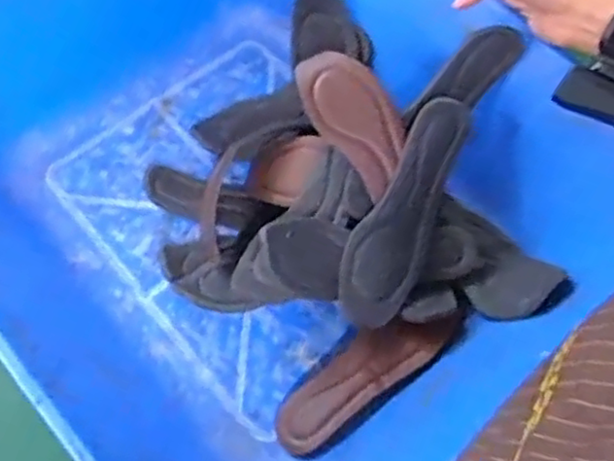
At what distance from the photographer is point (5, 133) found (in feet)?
2.141

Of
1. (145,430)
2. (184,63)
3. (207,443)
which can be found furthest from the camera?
(184,63)

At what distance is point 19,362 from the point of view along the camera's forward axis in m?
0.455

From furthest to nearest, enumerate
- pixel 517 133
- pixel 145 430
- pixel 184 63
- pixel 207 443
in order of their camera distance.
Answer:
1. pixel 184 63
2. pixel 517 133
3. pixel 207 443
4. pixel 145 430

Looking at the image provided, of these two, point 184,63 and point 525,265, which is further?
point 184,63

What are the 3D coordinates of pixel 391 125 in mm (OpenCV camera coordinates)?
(78, -97, 629)

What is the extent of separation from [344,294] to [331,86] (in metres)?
0.196

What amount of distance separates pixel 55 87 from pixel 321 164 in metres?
0.289

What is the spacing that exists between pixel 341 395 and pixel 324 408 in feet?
0.065

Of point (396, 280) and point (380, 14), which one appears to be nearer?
point (396, 280)

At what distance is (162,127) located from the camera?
0.729 meters

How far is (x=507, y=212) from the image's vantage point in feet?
2.251

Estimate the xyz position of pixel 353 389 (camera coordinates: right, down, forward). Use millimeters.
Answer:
(41, 141, 600)

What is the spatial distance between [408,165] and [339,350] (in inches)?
7.33

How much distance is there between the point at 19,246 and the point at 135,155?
0.171m

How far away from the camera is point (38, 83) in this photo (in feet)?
2.213

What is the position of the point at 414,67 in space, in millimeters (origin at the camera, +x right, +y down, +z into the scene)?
(110, -167, 700)

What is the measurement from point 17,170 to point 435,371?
17.55 inches

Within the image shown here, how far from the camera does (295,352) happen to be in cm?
63.6

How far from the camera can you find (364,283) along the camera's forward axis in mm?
608

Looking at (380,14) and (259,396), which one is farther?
(380,14)

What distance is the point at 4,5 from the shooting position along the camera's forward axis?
0.620 m

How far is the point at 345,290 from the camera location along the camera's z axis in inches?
23.84
